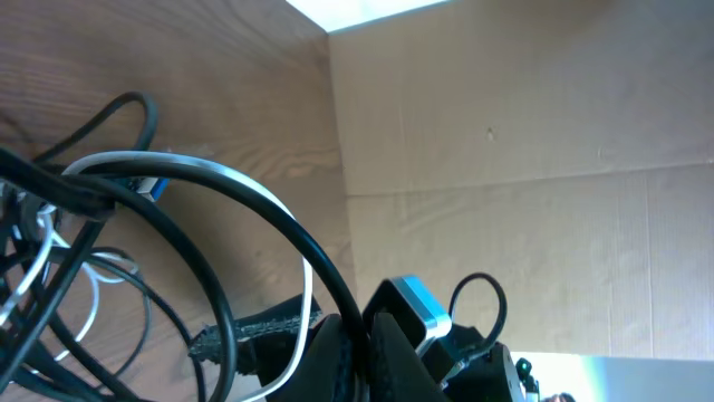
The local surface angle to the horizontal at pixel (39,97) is 0 deg.
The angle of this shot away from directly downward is 69 deg.
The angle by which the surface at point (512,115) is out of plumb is 0 deg.
